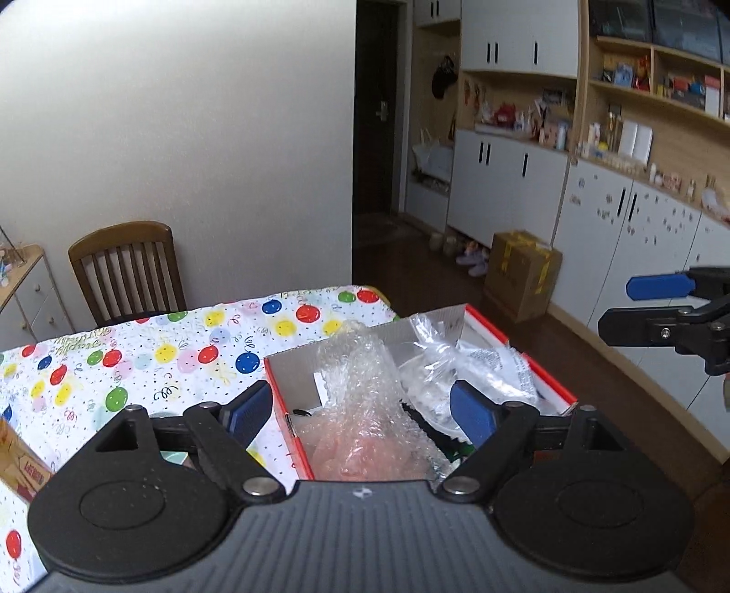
What's the camera's distance to point [616, 348]?
=> 1.51 m
Estimate the depth separation of point [466, 101] relative to point [257, 472].
=> 2.12 m
Guess how far point [494, 196] is from the lens.
=> 2.14 m
